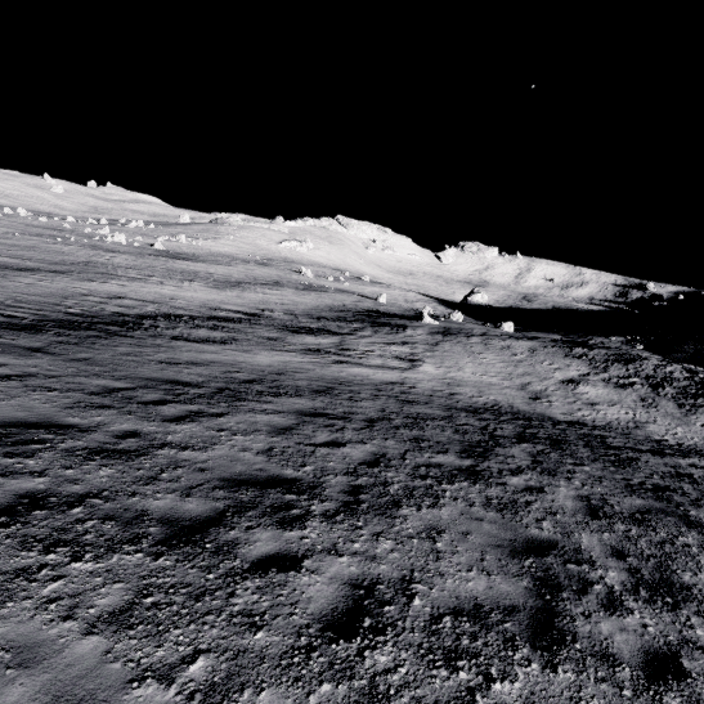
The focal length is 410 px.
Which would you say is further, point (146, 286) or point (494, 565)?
point (146, 286)

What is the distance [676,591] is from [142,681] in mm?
6613

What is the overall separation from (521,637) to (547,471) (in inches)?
233

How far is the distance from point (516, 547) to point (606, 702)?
235 cm

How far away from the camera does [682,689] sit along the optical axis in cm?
404

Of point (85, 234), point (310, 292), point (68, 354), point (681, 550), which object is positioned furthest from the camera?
point (85, 234)

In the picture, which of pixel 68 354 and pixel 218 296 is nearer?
pixel 68 354

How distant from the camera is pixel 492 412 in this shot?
1483 cm

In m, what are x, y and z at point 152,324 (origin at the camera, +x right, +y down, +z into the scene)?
(-9.10, -1.22, 18.46)

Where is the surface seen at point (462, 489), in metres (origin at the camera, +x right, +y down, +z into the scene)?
(2.05, 2.57, 7.70)

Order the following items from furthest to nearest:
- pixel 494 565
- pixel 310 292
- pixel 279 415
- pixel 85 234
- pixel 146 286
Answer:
pixel 85 234, pixel 310 292, pixel 146 286, pixel 279 415, pixel 494 565

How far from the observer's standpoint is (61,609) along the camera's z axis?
3.45 m

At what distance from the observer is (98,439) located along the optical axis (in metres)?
6.77

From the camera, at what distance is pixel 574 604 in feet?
16.4

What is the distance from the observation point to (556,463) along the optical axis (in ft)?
33.5

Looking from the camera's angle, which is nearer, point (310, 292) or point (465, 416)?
point (465, 416)

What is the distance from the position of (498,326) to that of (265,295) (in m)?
23.3

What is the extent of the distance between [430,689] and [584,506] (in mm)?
5900

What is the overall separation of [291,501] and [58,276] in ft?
95.1

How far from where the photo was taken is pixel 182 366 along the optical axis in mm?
12754

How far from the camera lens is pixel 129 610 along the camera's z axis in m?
3.58

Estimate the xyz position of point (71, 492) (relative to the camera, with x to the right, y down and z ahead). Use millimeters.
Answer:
(-3618, 1808, 5147)

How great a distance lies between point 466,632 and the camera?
4.18 meters
